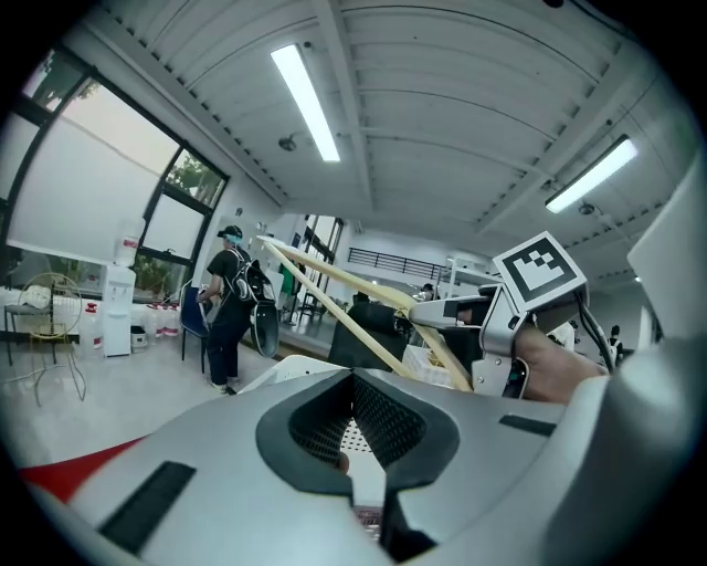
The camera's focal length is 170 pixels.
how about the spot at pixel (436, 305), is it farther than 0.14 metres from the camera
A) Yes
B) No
A
